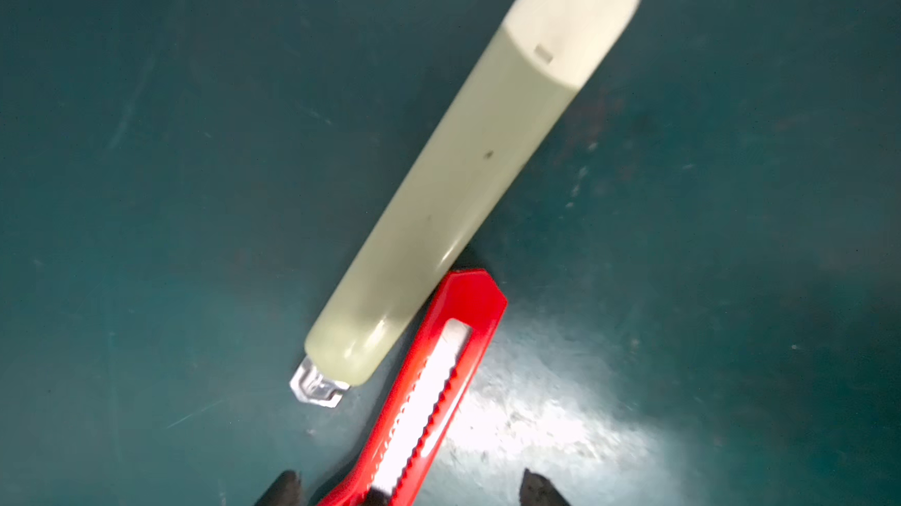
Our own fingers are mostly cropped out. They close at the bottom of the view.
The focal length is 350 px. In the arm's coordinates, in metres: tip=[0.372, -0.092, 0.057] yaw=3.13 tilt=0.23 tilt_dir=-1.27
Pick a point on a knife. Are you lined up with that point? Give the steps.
Knife: pixel (404, 428)
Spot straight below the gripper: (418, 418)
Offset right in the picture ≈ -0.006 m
Offset up in the picture ≈ -0.005 m
Picture right, in the arm's axes = (cos(yaw), sin(yaw)) = (cos(3.13), sin(3.13)) = (-1.000, 0.012)
Picture up, in the arm's axes = (-sin(yaw), cos(yaw)) = (-0.012, -1.000)
Move = offset right · picture right + offset up · picture up = -0.006 · (-1.000, 0.012) + (-0.005) · (-0.012, -1.000) = (0.006, 0.005) m
New position = tip + move = (0.372, -0.092) + (0.006, 0.005) = (0.378, -0.087) m
Length of the move = √(0.006² + 0.005²) = 0.008 m
Lined up (within 0.02 m)? 0.008 < 0.02, so yes
